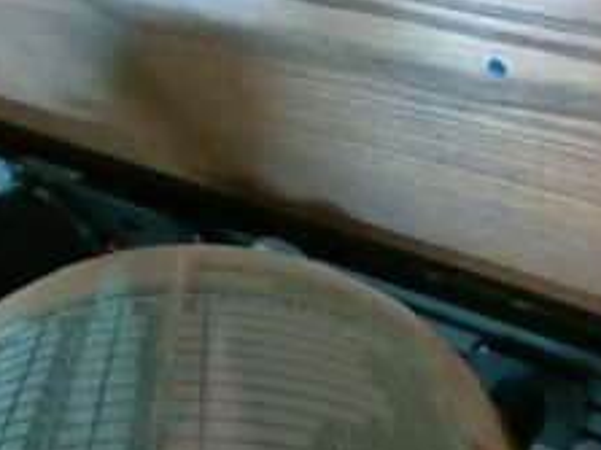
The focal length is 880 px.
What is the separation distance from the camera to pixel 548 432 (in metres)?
0.358

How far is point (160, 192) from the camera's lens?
41.6 cm

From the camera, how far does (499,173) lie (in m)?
0.320

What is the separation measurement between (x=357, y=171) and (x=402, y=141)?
0.031 m

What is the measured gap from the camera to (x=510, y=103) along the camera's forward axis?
0.297 metres

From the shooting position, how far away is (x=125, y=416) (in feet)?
0.236

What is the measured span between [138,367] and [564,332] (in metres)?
0.282

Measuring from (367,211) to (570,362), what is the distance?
3.87 inches

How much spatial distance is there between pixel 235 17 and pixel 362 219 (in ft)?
0.326

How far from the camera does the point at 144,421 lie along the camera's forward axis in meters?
0.071

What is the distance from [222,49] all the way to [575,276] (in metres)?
0.159

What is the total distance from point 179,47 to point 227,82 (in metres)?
0.025

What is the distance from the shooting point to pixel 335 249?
0.381m

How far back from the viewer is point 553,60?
0.914ft

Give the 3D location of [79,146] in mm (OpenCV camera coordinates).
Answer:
(-118, -41, 457)

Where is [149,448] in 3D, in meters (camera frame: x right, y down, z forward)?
(-0.012, 0.018, 0.068)

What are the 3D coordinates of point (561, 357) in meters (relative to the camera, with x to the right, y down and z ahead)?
(0.096, 0.050, 0.337)

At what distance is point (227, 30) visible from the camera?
34.3 cm
